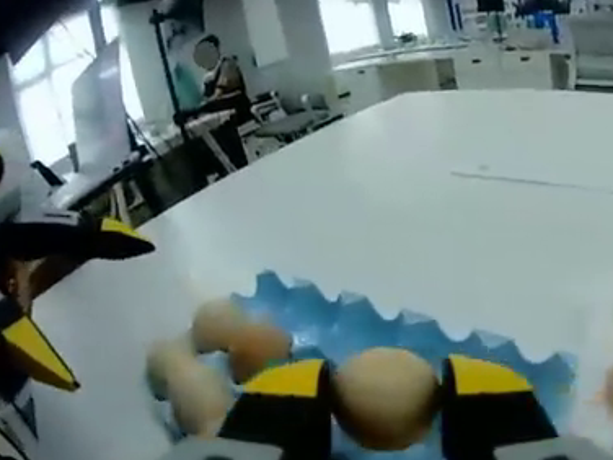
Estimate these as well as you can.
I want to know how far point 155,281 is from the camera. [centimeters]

40.4 centimeters.

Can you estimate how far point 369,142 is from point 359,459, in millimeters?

595 millimeters.

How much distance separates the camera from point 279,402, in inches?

3.2 inches.

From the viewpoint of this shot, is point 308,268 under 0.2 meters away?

No.

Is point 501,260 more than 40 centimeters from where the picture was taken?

No.

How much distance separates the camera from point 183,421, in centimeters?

16.3 centimeters.

